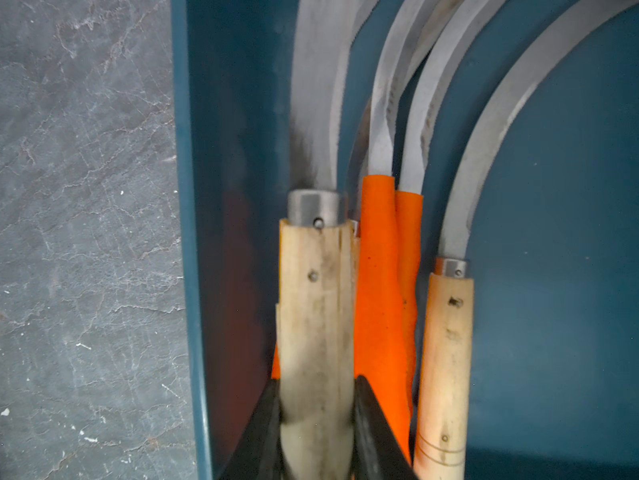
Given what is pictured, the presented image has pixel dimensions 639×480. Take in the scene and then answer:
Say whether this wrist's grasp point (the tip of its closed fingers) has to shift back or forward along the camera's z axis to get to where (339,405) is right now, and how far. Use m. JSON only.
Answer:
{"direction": "back", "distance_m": 0.022}

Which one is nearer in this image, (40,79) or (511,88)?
(511,88)

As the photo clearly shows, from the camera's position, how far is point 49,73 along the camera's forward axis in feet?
0.678

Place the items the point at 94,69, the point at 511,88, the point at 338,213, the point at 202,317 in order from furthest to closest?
the point at 94,69 > the point at 511,88 > the point at 202,317 > the point at 338,213

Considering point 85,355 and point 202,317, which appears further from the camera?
point 85,355

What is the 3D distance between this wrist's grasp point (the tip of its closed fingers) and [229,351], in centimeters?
4.8

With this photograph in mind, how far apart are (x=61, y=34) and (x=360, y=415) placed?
31.0cm

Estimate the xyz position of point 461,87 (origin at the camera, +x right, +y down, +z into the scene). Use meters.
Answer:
(0.074, -0.074, 0.141)

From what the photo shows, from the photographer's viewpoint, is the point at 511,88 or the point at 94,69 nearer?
the point at 511,88

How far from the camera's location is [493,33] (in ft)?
0.448

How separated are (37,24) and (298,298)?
1.008 feet

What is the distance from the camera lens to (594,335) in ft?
0.448

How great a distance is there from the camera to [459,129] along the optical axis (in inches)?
5.59

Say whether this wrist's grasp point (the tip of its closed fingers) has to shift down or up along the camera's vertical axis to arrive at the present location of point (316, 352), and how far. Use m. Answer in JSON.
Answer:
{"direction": "up", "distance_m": 0.023}

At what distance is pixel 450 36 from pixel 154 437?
31.4 cm

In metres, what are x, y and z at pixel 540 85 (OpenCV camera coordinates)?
(0.109, -0.071, 0.134)

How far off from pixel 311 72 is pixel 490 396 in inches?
6.80

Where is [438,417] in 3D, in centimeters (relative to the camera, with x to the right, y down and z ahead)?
(5.7, 7.9, 12.8)

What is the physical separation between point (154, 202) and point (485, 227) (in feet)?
0.703

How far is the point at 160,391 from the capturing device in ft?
0.664

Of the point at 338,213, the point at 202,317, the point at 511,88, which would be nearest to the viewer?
the point at 338,213

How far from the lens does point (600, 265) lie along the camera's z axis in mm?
134

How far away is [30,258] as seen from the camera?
222mm

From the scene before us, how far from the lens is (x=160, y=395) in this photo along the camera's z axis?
203mm

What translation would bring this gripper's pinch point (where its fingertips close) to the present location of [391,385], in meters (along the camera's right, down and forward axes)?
(0.034, 0.013, 0.031)

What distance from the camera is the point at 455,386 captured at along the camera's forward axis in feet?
0.417

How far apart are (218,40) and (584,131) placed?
176 mm
